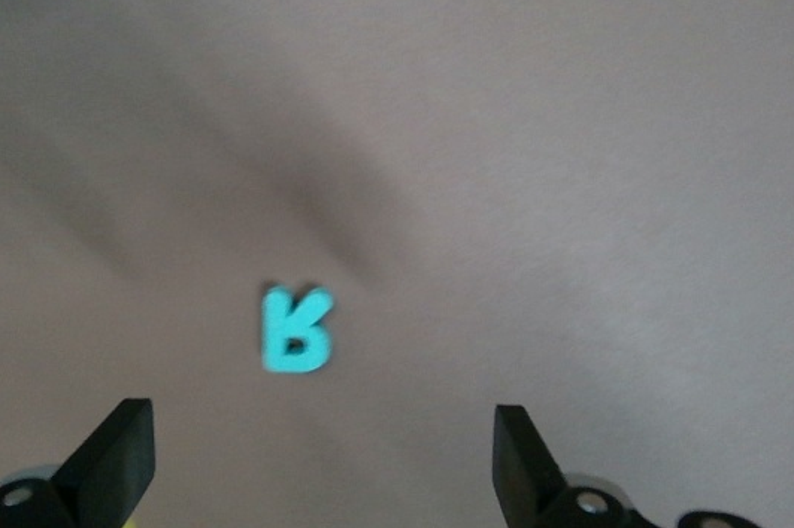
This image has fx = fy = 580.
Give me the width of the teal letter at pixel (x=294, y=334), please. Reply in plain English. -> 1.0 in or so.
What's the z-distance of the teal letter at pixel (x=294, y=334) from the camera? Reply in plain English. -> 9.0 in from the camera.
